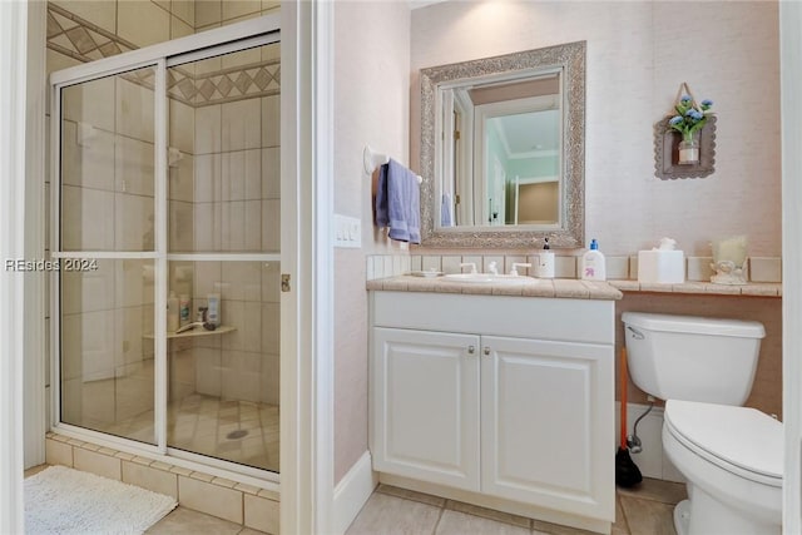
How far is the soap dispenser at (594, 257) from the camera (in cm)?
164.4
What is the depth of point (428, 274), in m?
1.833
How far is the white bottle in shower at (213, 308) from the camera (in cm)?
200.6
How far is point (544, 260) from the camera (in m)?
1.715
